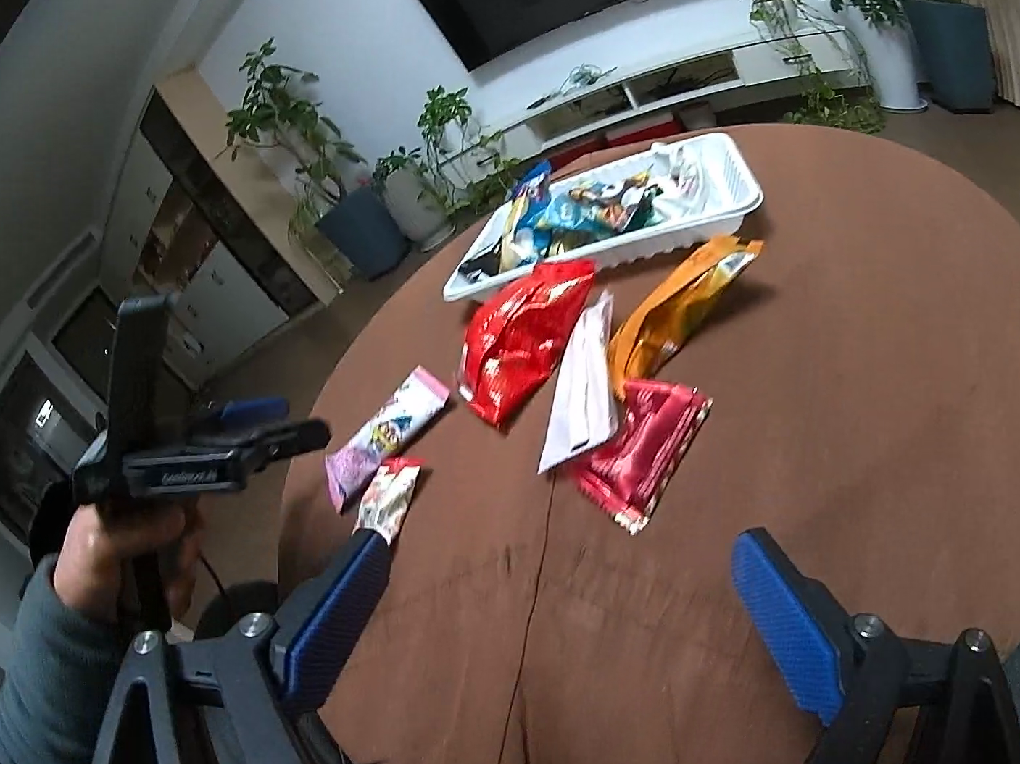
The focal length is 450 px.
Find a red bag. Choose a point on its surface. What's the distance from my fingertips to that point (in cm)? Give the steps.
Where the fingertips would meet: pixel (560, 528), depth ≈ 12.9 cm
Red bag: pixel (518, 335), depth ≈ 25.8 cm
Forward = object depth - fingertip depth = 25.8 - 12.9 = 12.9 cm
Right of the fingertips ≈ -2.3 cm
Down from the fingertips ≈ -7.8 cm
Straight-line distance = √(forward² + right² + down²) = √(12.9² + (-2.3)² + (-7.8)²) = 15.2 cm
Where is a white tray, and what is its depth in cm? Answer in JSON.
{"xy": [731, 188], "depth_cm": 27.9}
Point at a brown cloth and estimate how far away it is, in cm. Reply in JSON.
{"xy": [550, 676], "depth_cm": 16.2}
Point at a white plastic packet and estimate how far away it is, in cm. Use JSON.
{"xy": [583, 420], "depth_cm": 21.7}
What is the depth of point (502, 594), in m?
0.201
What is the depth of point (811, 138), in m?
0.344
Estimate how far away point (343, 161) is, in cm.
190.6
